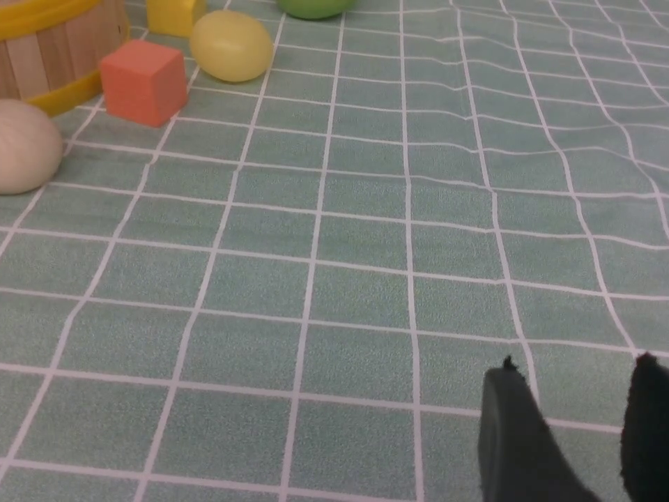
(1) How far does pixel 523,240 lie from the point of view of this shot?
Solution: 0.309 meters
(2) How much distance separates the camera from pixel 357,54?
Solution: 0.456 meters
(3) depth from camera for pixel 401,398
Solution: 0.236 meters
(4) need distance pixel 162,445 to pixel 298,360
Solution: 0.059 meters
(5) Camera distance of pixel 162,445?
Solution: 0.217 meters
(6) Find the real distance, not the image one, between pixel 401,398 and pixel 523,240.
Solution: 0.116 meters
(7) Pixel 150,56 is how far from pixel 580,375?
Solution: 0.283 meters
